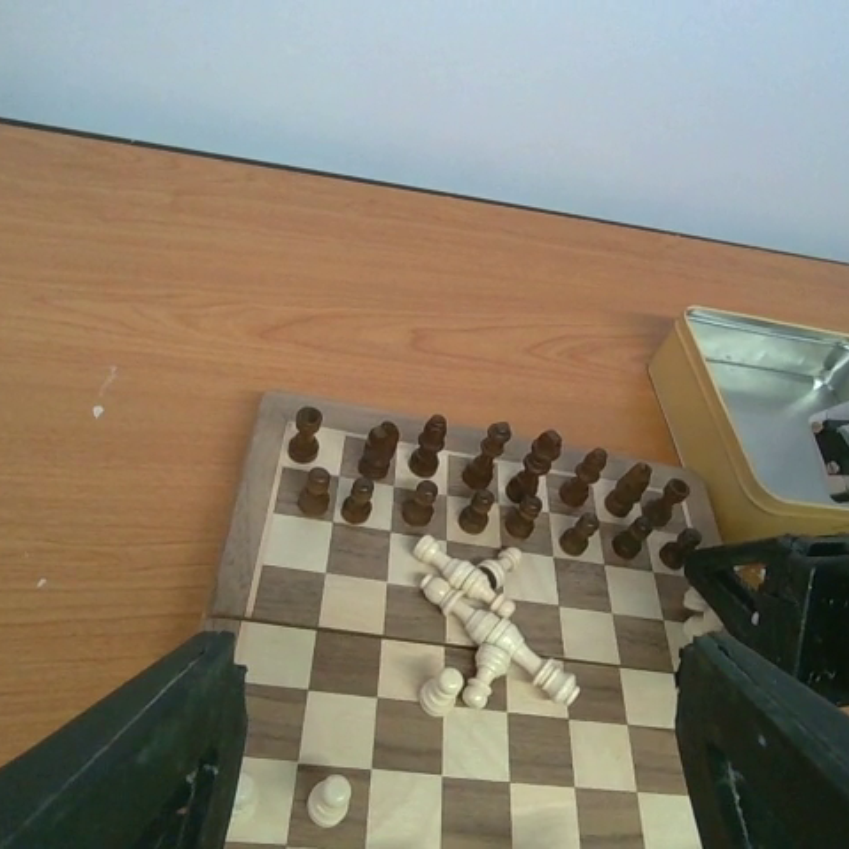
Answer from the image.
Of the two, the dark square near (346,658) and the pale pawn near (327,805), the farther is the dark square.
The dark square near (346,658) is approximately 1.1 inches in width.
